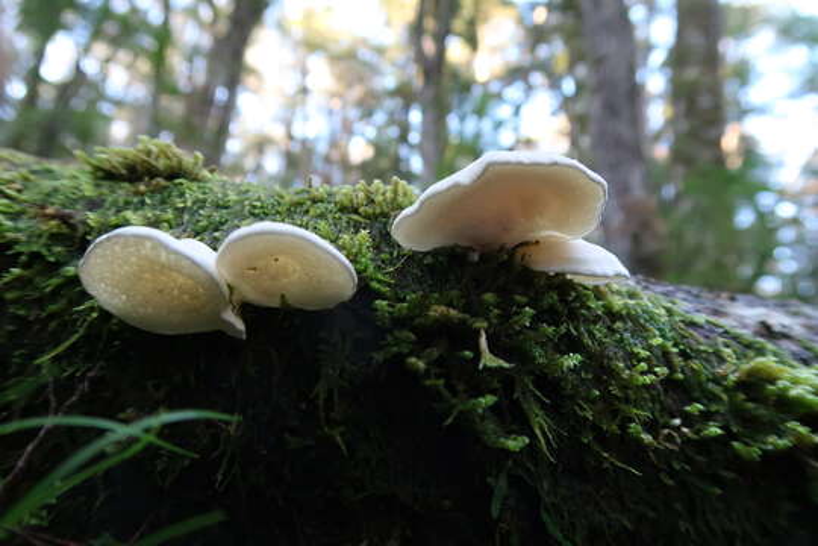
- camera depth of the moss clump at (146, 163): 23.3 centimeters.
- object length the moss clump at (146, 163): 5.6 centimeters.
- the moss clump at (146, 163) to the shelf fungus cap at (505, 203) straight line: 16.1 centimeters.
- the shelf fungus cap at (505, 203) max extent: 7.0 centimeters.
